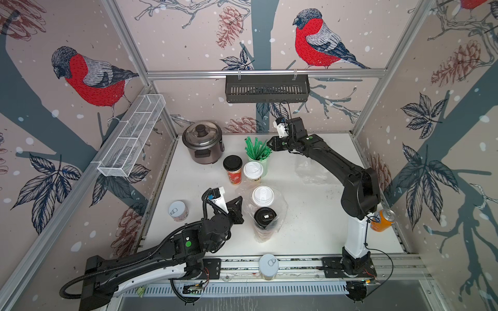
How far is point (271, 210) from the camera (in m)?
0.72
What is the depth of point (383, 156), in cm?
98.3
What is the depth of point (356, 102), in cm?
109.6
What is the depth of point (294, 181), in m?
0.99
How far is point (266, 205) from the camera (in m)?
0.74
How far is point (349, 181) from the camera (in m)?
0.51
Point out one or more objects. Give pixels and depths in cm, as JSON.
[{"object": "clear plastic carrier bag", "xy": [266, 206], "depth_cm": 74.6}, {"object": "back cup white lid", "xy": [262, 196], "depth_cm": 75.9}, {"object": "yellow cup white lid", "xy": [253, 171], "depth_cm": 83.6}, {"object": "silver rice cooker", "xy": [203, 143], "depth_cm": 93.4}]
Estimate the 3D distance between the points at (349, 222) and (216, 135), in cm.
70.1
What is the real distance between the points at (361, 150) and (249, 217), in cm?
89.7
